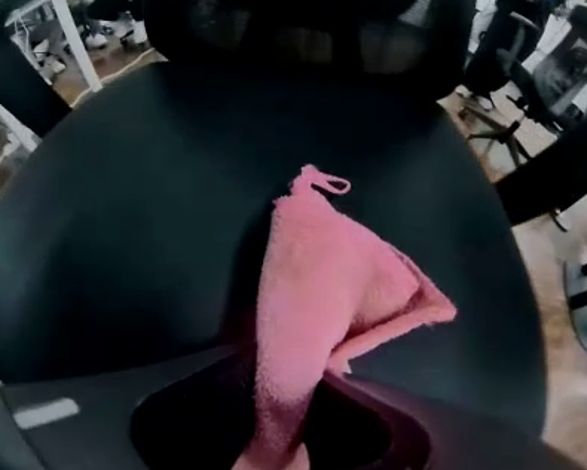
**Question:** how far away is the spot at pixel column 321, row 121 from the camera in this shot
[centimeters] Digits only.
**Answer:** 19.2

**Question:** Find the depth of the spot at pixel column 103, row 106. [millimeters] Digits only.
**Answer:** 194

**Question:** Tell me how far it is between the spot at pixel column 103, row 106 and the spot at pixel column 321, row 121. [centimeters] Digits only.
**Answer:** 25.5

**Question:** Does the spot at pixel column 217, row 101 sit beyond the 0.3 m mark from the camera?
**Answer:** no

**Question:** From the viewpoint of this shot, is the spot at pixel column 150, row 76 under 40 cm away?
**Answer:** yes

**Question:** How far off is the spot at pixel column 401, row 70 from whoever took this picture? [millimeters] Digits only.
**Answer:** 260

